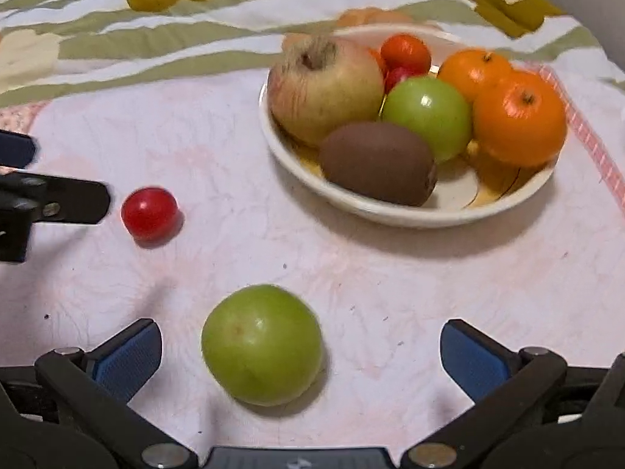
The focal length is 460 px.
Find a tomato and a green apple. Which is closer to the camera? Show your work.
Tomato: at (150, 213), depth ≈ 25.5 cm
Green apple: at (261, 337), depth ≈ 18.1 cm
Comparison: 18.1 < 25.5
Answer: green apple
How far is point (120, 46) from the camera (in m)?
0.756
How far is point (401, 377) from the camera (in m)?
0.209
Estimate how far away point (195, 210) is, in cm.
28.1
